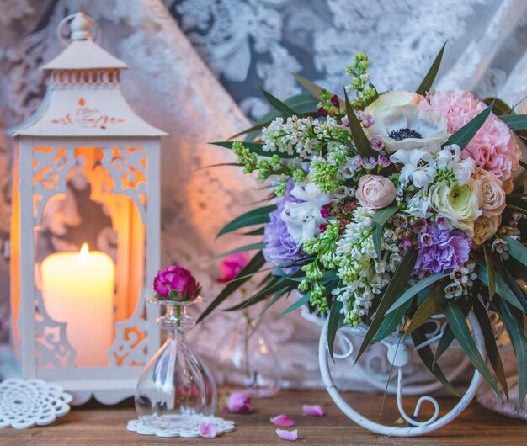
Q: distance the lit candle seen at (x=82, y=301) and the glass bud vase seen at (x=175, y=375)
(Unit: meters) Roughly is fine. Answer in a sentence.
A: Going straight from the lit candle seen at (x=82, y=301) to the glass bud vase seen at (x=175, y=375) covers 0.15 m.
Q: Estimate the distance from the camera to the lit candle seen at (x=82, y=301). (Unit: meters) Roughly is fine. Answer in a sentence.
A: Seen from the camera, the lit candle seen at (x=82, y=301) lies at a depth of 1.02 m.
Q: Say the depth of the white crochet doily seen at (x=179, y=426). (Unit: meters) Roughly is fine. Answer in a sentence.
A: The z-distance from the camera to the white crochet doily seen at (x=179, y=426) is 0.92 m.
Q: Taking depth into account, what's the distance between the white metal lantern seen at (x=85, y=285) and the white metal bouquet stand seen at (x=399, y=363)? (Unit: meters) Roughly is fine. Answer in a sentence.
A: The Euclidean distance from the white metal lantern seen at (x=85, y=285) to the white metal bouquet stand seen at (x=399, y=363) measures 0.31 m.
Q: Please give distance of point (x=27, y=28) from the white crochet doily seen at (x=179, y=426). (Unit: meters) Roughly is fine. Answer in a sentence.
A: Between point (x=27, y=28) and the white crochet doily seen at (x=179, y=426), the distance is 0.45 m.
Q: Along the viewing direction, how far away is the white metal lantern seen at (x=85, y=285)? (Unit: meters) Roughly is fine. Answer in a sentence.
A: The camera is separated from the white metal lantern seen at (x=85, y=285) by 1.02 m.
